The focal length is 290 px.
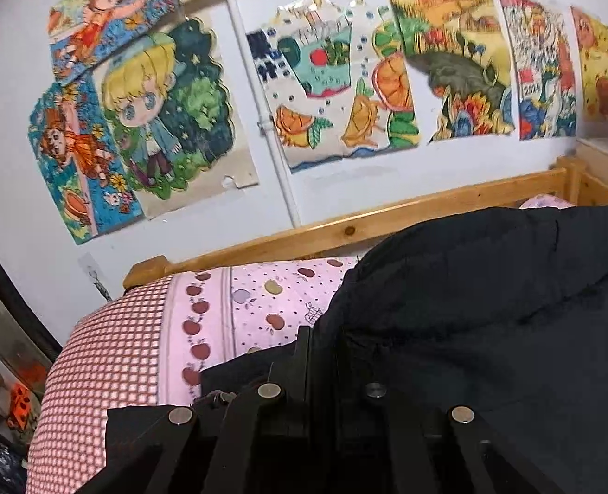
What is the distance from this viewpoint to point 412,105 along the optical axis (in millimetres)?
457

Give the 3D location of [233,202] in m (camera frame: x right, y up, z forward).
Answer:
(-0.134, 0.086, 0.532)

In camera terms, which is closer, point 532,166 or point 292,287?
point 292,287

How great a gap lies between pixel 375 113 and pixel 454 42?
9.01 inches

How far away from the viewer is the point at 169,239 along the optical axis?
0.557 metres

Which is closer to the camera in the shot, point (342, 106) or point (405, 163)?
point (342, 106)

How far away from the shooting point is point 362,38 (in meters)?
0.388

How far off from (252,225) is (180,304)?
0.996 feet

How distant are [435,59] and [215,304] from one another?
21.17 inches

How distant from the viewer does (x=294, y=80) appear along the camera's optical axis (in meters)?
0.425

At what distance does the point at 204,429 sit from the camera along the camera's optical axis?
0.064m

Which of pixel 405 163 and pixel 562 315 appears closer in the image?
pixel 562 315

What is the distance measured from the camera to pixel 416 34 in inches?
14.97

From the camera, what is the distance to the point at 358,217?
0.504 meters

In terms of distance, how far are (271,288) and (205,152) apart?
0.306m

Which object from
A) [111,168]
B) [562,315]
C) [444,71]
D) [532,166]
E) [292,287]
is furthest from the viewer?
[532,166]

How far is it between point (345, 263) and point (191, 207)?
13.16 inches

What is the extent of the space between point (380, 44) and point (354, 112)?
140mm

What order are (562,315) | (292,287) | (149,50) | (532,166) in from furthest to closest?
(532,166), (149,50), (292,287), (562,315)

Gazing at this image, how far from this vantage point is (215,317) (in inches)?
10.58

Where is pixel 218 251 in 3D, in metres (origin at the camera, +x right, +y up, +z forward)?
(-0.165, -0.007, 0.535)

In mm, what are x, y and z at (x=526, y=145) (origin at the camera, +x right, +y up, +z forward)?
(514, 248, 489)

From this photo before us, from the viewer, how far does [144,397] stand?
0.631 feet
